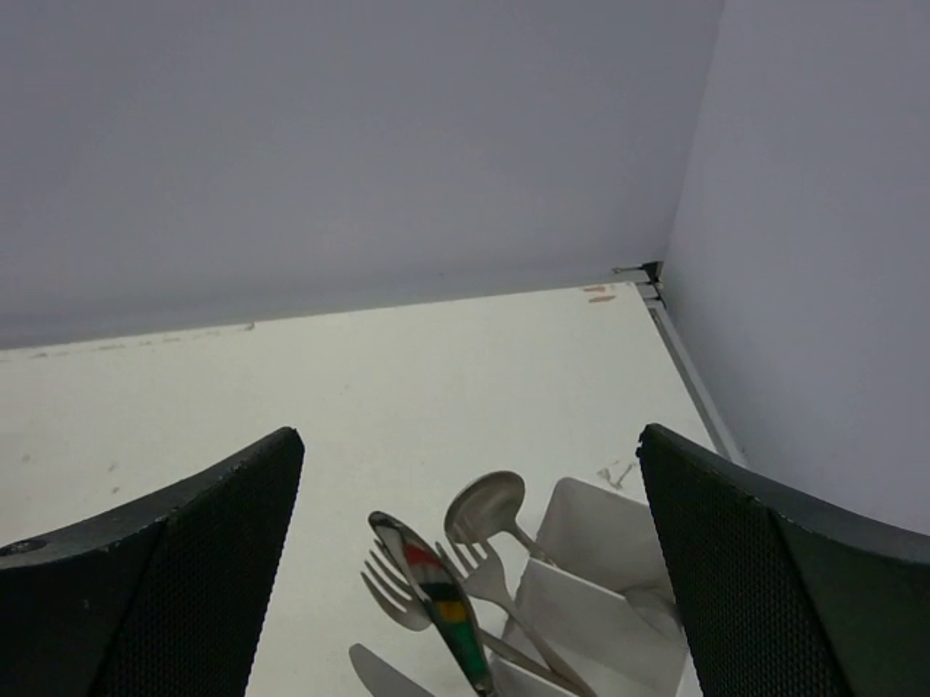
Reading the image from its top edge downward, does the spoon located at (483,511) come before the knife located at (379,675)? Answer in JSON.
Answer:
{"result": "yes"}
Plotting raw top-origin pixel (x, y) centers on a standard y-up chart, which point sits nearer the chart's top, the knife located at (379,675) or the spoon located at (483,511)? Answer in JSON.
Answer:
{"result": "the knife"}
